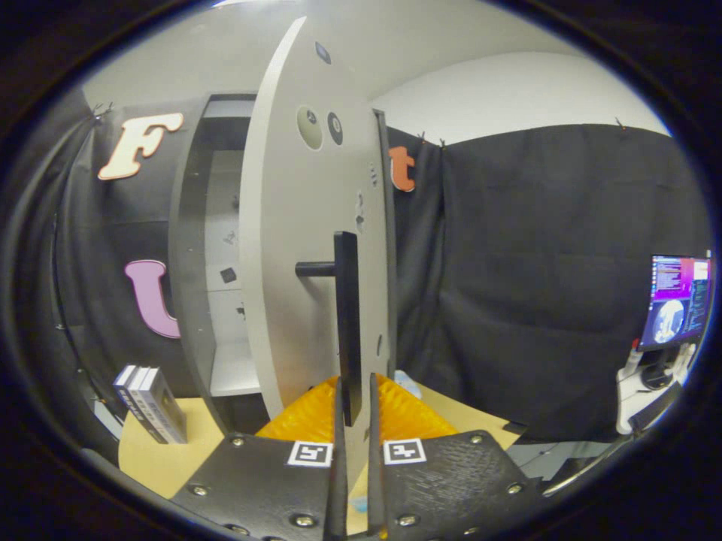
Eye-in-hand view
Which of pixel (456, 236) and pixel (434, 432) is the camera farther from?
Answer: pixel (456, 236)
How far does the camera sit from pixel (490, 296)?
Answer: 41.5 inches
Estimate depth: pixel (444, 236).
Answer: 50.0 inches
distance from camera to pixel (531, 418)?
Answer: 30.4 inches
Pixel (401, 366) closer than 94 inches to the lens? Yes or no?
Answer: yes
